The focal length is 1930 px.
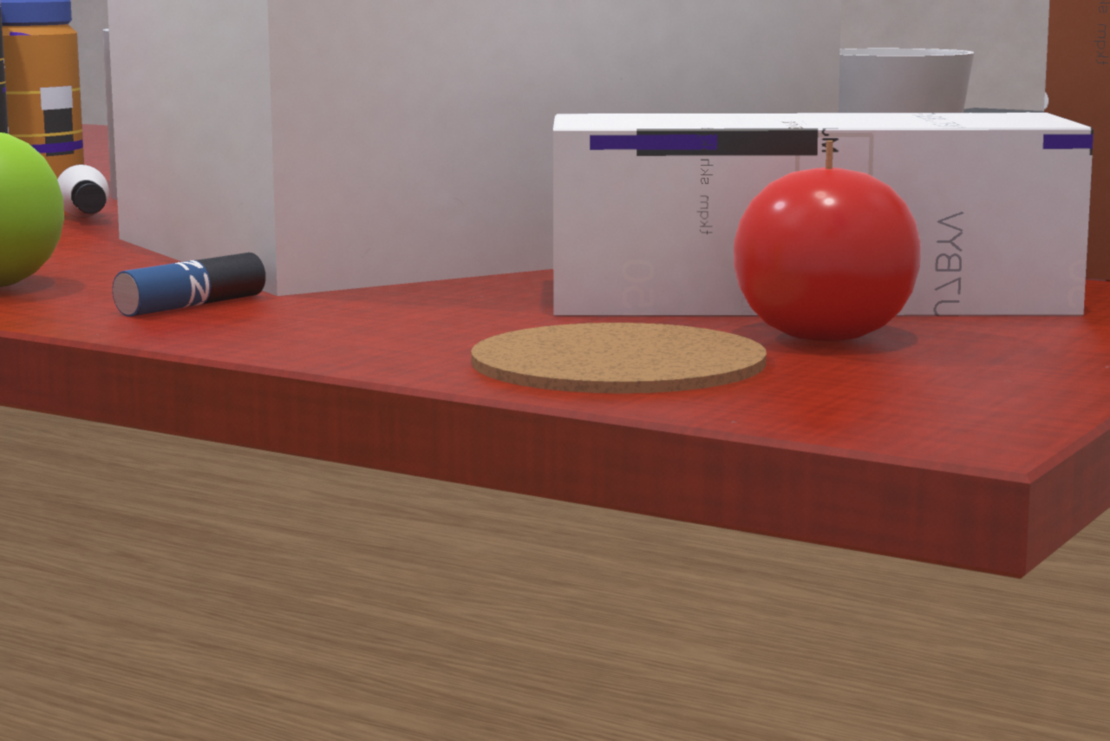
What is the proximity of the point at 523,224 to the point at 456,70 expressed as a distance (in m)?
0.077

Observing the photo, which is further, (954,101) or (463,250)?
(954,101)

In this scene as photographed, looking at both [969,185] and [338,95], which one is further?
[338,95]

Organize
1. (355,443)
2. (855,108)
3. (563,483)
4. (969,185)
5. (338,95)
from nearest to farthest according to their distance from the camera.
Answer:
(563,483) < (355,443) < (969,185) < (338,95) < (855,108)

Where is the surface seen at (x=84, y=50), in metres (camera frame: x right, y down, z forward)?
(-1.110, -0.754, 4.558)

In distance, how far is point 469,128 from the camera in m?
0.845

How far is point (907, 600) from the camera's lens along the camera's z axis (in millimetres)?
3154

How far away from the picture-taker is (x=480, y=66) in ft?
2.764

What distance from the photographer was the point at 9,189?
79.7cm

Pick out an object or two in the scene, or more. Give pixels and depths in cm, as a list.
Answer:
- box (704, 171): 74.9 cm
- battery (188, 284): 77.5 cm

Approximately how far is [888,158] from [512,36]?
190mm

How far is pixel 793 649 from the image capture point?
2.934 m

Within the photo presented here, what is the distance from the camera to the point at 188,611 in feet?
10.217

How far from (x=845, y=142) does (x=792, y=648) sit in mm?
2264

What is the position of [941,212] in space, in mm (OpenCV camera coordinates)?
(150, -62, 751)

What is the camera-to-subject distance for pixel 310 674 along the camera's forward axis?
283.7cm

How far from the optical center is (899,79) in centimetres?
97.3

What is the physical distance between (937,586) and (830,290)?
2634 mm
